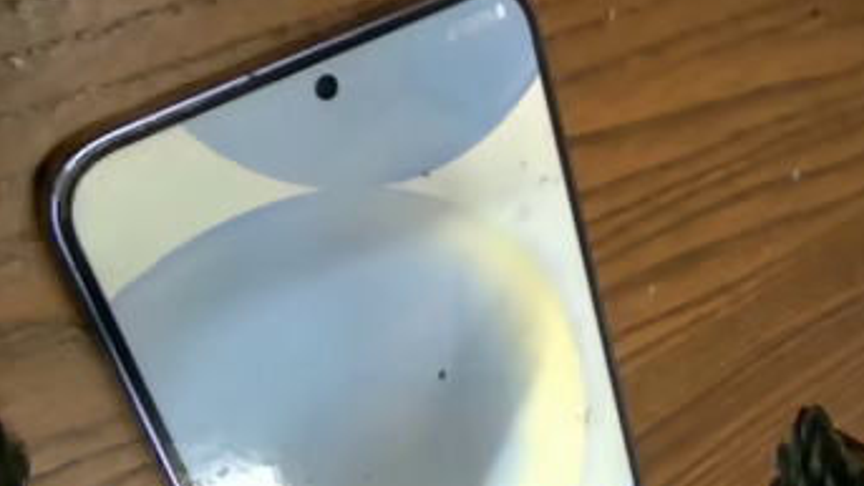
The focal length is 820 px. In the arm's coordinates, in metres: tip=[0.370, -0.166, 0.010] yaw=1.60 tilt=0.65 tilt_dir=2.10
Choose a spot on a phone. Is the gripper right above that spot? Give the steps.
Phone: at (316, 230)
Spot straight below the gripper: (287, 380)
Error right in the picture ~ 0.005 m
Error up in the picture ~ 0.022 m
Picture right, in the arm's axes = (cos(yaw), sin(yaw)) = (cos(1.60), sin(1.60)) = (-0.029, 1.000)
Picture up, in the arm's axes = (-sin(yaw), cos(yaw)) = (-1.000, -0.029)
Move = error right * picture right + error up * picture up = 0.005 * (-0.029, 1.000) + 0.022 * (-1.000, -0.029) = (-0.022, 0.004) m
Target = tip + move = (0.370, -0.166) + (-0.022, 0.004) = (0.348, -0.162) m
Distance to move = sqrt((-0.022)**2 + 0.004**2) = 0.022 m
Lined up (within 0.02 m)? 0.022 >= 0.02, so no
